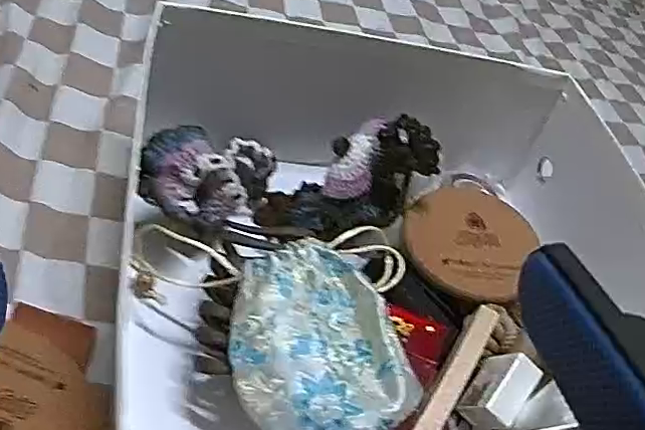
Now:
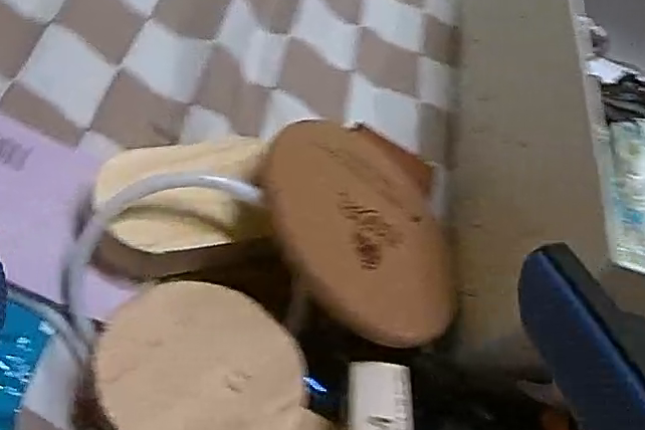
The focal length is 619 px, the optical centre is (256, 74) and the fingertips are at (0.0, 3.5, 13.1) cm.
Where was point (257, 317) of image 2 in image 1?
out of view
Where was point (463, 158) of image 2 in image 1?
[118, 315]
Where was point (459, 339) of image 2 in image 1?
out of view
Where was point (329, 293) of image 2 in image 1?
out of view
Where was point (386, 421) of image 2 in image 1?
out of view
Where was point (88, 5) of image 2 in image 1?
out of view
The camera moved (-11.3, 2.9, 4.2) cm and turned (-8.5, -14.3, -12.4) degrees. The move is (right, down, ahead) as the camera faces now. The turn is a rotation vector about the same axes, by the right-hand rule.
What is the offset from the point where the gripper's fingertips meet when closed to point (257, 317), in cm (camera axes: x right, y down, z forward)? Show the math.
Same point in image 1: out of view, so can't triangulate
Depth ≈ 19.2 cm
Right of the camera ≈ 0.0 cm
Down from the camera ≈ 8.0 cm
From the fingertips = (right, down, depth) − fingertips = (0.0, 8.0, 19.2) − (0.0, 3.5, 13.1) = (0.0, 4.5, 6.1) cm
Between the fingers? no
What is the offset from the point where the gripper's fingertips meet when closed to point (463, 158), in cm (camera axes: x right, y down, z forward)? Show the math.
Same point in image 1: (118, 315)
Lens distortion: too large to triangulate
Depth ≈ 28.0 cm
Right of the camera ≈ 9.8 cm
Down from the camera ≈ 4.0 cm
From the fingertips = (right, down, depth) − fingertips = (9.8, 4.0, 28.0) − (0.0, 3.5, 13.1) = (9.8, 0.5, 14.9) cm
Between the fingers? no
